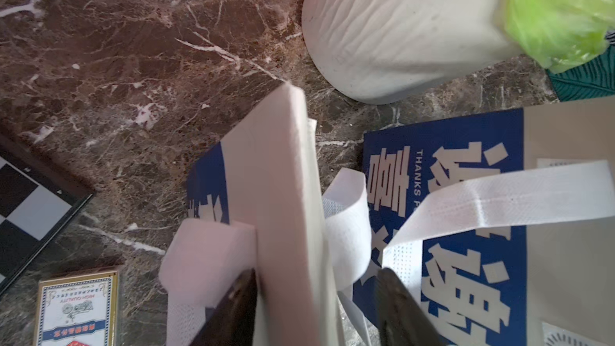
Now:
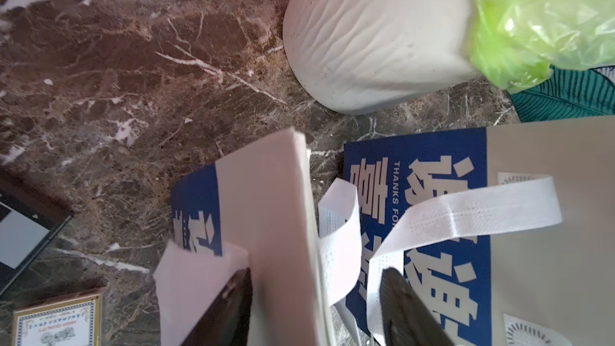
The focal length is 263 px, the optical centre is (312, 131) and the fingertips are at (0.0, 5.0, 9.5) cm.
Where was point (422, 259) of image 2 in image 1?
[446, 256]
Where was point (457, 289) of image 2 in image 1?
[486, 290]
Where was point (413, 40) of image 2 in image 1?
[438, 10]
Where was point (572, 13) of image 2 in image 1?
out of view
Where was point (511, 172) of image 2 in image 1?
[554, 158]
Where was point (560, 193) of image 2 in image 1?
out of view
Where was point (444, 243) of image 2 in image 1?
[470, 238]
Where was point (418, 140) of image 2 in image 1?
[443, 125]
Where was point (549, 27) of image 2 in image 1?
out of view
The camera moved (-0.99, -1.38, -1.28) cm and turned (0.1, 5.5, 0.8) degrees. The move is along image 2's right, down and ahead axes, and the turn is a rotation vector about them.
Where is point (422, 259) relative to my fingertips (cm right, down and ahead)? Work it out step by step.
Same point in image 1: (446, 256)
Lens distortion: small
Without the rotation = (446, 256) rotated by (-0.1, -5.5, -0.8) degrees = (417, 250)
Disparity in y = 250 - 259 = -9 px, too small to triangulate
Depth ≈ 24.2 cm
Right of the camera ≈ 10.2 cm
Down from the camera ≈ 11.0 cm
From the fingertips = (right, down, depth) - fingertips = (10.2, 11.0, 24.2) - (0.0, 5.0, 9.5) = (10.2, 6.0, 14.7) cm
Is that point where the fingertips would close? no
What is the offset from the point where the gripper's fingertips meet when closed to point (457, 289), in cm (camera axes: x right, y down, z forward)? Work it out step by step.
Same point in image 1: (486, 290)
Lens distortion: small
Without the rotation = (486, 290) rotated by (-0.1, -5.5, -0.8) degrees = (454, 280)
Disparity in y = 280 - 289 = -9 px, too small to triangulate
Depth ≈ 21.3 cm
Right of the camera ≈ 11.8 cm
Down from the camera ≈ 12.0 cm
From the fingertips = (right, down, depth) - fingertips = (11.8, 12.0, 21.3) - (0.0, 5.0, 9.5) = (11.8, 7.0, 11.8) cm
Is that point where the fingertips would close? no
